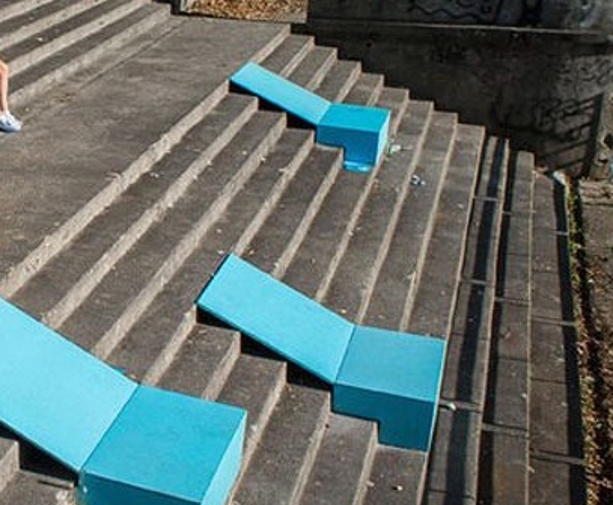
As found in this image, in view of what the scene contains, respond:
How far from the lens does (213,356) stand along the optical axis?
22.4ft

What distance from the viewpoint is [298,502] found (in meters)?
6.19

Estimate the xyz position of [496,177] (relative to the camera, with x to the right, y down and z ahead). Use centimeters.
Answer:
(206, -82, 1263)

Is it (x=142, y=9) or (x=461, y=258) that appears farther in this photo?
(x=142, y=9)

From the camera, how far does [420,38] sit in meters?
14.0

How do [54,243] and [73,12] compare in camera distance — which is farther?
[73,12]

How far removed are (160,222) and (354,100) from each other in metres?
5.33

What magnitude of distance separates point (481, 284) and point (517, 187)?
10.4 feet

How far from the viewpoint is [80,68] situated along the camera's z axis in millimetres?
11276

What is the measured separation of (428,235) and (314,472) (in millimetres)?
3881

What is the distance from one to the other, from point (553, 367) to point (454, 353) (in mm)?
972

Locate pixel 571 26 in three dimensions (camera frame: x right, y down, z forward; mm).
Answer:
(3108, -2659, 13621)

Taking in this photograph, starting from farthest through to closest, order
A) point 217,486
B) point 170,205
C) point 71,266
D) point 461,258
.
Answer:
point 461,258 → point 170,205 → point 71,266 → point 217,486

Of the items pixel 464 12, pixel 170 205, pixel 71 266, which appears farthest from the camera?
pixel 464 12

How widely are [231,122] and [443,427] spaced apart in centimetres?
380

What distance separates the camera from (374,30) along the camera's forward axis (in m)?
14.1

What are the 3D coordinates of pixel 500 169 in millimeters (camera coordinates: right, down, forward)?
(2157, -927, 12928)

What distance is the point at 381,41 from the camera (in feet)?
46.5

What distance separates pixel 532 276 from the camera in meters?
10.6

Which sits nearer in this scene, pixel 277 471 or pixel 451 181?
pixel 277 471

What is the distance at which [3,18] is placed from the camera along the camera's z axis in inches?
461

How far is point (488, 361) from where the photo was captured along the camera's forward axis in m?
8.68

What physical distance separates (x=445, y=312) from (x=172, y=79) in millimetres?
3969
